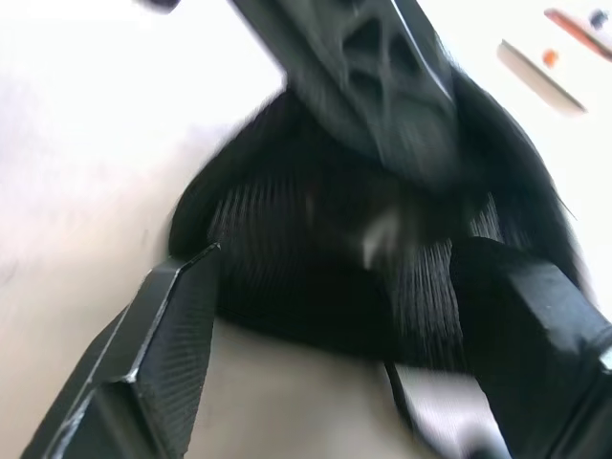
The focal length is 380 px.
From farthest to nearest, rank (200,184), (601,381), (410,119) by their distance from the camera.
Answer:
(200,184), (410,119), (601,381)

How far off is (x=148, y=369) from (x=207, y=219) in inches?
2.04

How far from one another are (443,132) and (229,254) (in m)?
0.064

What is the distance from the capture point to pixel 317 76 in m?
0.070

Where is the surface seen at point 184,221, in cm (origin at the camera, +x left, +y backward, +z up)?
(3.2, -10.3, 0.2)

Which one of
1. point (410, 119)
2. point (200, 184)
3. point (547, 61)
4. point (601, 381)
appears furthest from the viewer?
point (547, 61)

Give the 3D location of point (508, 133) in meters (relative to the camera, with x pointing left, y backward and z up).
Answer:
(-0.044, -0.079, 0.020)

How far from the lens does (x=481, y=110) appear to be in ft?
0.256

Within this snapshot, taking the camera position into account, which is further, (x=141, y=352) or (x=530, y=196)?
(x=530, y=196)

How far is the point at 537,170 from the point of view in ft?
0.265

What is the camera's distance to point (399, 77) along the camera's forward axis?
0.230 ft

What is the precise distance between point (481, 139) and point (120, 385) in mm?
83

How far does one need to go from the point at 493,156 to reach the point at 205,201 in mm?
72

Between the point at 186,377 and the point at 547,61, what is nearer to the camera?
the point at 186,377

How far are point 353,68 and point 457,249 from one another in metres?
0.052

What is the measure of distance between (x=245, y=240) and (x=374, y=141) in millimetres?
50

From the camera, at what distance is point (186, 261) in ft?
0.252

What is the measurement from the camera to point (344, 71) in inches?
2.74

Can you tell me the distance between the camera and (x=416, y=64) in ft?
0.230

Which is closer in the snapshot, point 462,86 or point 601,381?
point 601,381

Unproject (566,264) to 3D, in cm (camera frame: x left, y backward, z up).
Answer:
(-5.5, -7.7, -0.7)

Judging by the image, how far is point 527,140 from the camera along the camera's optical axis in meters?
0.080

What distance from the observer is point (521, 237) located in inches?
3.42
